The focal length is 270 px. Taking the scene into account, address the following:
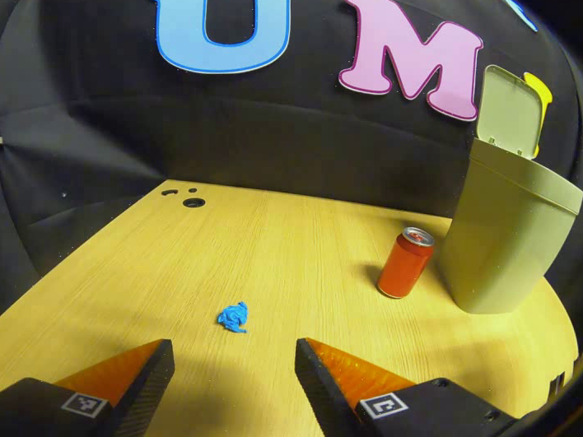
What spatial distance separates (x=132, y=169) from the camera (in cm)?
62.1

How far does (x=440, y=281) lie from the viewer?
1.492 feet

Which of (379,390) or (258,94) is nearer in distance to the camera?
(379,390)

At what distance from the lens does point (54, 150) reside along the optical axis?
0.47m

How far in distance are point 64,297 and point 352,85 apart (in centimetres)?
69.1

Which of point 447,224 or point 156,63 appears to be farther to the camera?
point 447,224

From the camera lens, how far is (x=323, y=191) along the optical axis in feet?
2.23

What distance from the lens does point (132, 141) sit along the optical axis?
1.874 ft

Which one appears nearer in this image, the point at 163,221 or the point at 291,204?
the point at 163,221

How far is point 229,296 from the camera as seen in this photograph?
34.8 cm

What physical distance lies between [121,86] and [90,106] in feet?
0.39

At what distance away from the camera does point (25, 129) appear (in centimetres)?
37.6

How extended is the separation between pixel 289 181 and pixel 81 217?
0.61 metres

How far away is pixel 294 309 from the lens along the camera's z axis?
0.35m

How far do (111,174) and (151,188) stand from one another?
0.13 metres

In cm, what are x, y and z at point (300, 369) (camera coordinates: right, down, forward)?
(1.1, 10.0, 13.4)

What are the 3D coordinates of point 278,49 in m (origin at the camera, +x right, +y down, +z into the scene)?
(-0.001, -0.392, 0.440)
